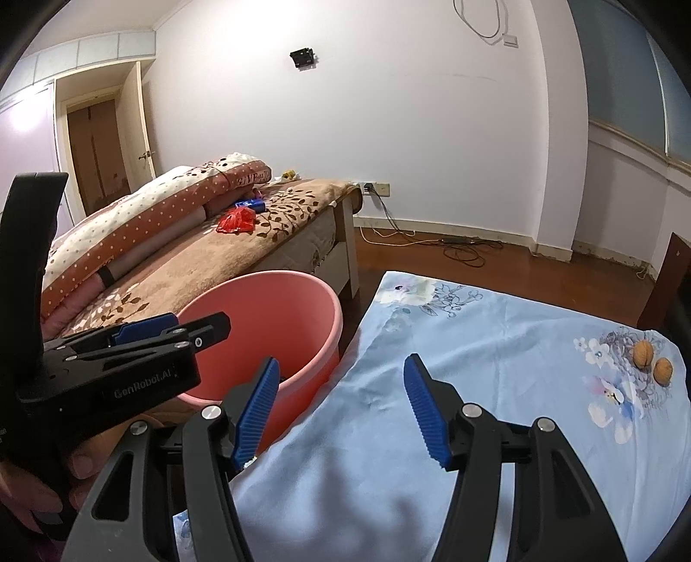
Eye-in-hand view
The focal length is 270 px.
> what is distance of the surface at (288, 124) to the camera
A) 236 centimeters
B) 158 centimeters
C) 352 centimeters
D) 106 centimeters
B) 158 centimeters
> Find the depth of the surface at (457, 148).
A) 130 centimeters
B) 557 centimeters
C) 269 centimeters
D) 63 centimeters
A) 130 centimeters
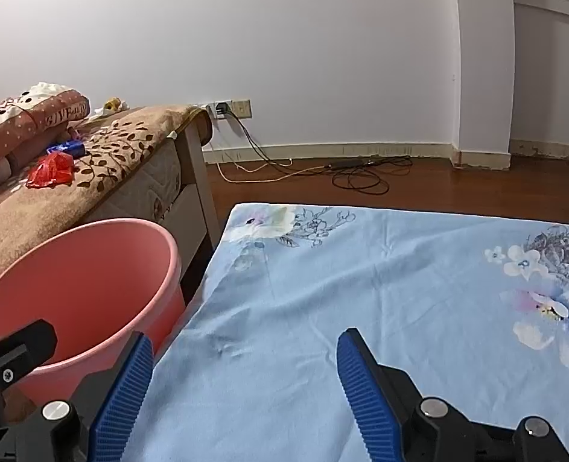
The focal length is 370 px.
> what is distance of the surface at (164, 166) to the camera
A) 46 centimeters
B) 87 centimeters
B) 87 centimeters
> Find the depth of the surface at (246, 17).
A) 303 centimeters
B) 619 centimeters
C) 149 centimeters
D) 73 centimeters
C) 149 centimeters
